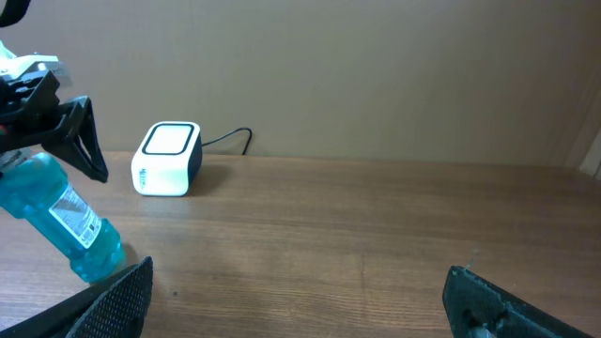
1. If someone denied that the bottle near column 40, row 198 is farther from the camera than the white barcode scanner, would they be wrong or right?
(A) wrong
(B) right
(B)
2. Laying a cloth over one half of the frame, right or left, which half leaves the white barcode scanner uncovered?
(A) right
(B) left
(A)
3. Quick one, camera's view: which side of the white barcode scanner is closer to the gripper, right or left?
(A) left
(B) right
(B)
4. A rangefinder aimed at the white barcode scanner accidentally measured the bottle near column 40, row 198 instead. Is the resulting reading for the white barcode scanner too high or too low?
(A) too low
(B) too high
(A)
